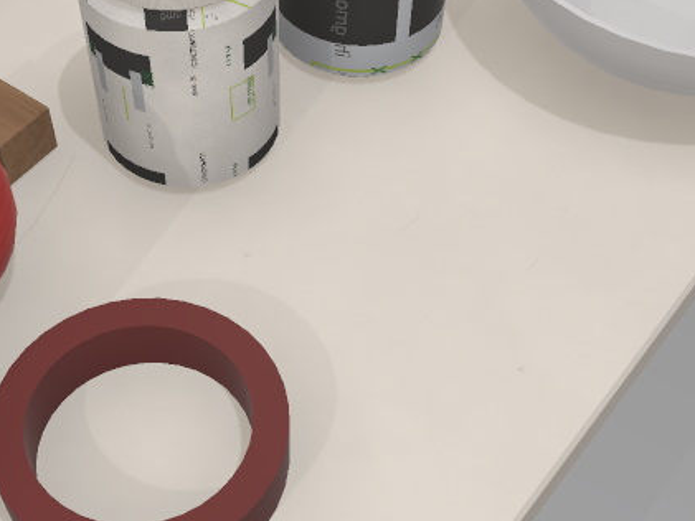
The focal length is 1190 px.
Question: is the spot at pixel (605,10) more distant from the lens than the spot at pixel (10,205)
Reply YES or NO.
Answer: YES.

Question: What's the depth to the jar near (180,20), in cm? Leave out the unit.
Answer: 41.4

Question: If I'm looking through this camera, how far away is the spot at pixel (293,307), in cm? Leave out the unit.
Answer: 45.1

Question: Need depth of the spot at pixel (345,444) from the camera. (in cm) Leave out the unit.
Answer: 41.6

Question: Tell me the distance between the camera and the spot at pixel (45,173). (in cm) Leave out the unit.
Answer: 48.8

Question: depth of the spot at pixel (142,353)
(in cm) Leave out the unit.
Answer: 42.8

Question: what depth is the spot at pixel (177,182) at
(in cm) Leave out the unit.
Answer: 47.6

